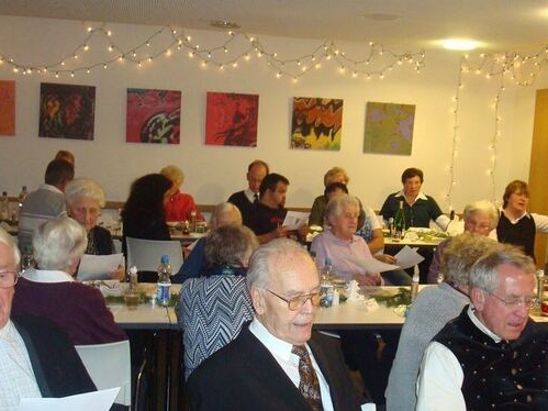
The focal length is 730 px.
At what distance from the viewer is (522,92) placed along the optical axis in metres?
9.39

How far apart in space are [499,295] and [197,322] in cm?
131

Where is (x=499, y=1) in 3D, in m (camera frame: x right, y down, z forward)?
(1.80, -1.63, 5.81)

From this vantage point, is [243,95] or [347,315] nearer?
[347,315]

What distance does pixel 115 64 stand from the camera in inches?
338

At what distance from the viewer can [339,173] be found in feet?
25.3

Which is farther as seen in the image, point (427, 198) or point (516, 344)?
point (427, 198)

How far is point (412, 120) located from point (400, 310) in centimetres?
535

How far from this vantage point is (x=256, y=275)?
236 cm

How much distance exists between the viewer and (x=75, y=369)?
247 centimetres

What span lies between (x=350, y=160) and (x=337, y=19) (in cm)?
247

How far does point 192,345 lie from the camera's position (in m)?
3.24

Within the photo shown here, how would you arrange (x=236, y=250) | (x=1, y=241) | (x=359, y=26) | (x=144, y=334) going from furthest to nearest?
1. (x=359, y=26)
2. (x=144, y=334)
3. (x=236, y=250)
4. (x=1, y=241)

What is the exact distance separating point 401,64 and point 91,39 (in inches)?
148

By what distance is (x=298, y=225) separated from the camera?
6582 mm

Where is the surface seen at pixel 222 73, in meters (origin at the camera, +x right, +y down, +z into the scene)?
(-0.62, -1.59, 8.82)

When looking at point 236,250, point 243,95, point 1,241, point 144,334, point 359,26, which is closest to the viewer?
point 1,241

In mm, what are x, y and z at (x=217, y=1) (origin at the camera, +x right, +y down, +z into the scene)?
(-489, -1782, 6425)

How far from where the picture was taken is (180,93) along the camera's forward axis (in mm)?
8727

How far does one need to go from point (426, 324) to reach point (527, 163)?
6705mm

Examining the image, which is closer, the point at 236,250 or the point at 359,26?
the point at 236,250

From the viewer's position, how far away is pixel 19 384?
7.74 feet

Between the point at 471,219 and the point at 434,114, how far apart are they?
426 cm
